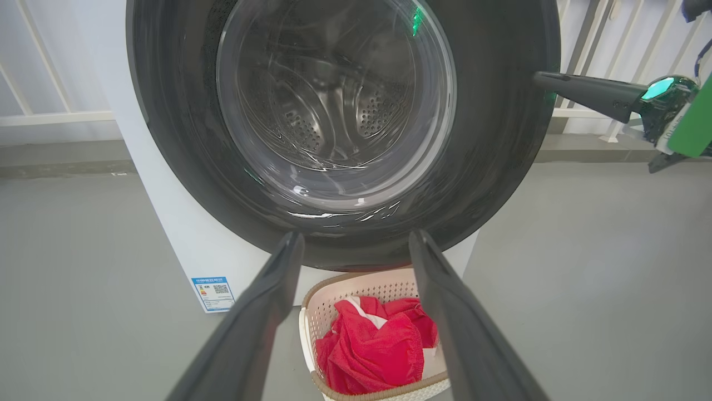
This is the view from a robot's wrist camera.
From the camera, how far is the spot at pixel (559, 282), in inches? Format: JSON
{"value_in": 26.8}
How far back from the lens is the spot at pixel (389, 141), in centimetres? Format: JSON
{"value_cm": 43.4}
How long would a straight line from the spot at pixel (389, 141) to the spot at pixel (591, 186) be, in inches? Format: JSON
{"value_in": 46.6}
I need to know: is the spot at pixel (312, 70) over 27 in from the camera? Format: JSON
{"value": false}
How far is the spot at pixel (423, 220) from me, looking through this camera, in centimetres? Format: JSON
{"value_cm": 43.3}
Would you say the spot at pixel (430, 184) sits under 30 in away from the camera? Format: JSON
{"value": true}
